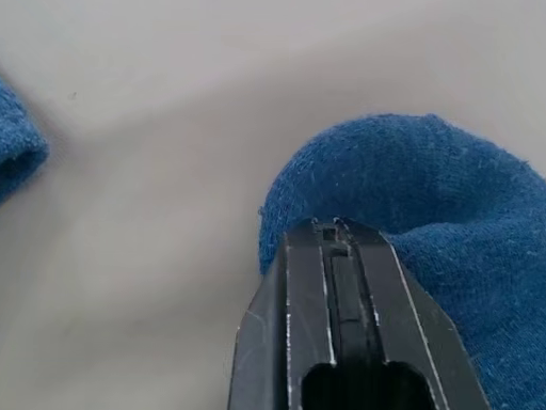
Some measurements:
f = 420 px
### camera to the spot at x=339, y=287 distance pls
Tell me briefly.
Estimated at 67 mm.

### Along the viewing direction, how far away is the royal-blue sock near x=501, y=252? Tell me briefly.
That's 92 mm.

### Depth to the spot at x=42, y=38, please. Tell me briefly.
Approximately 127 mm.

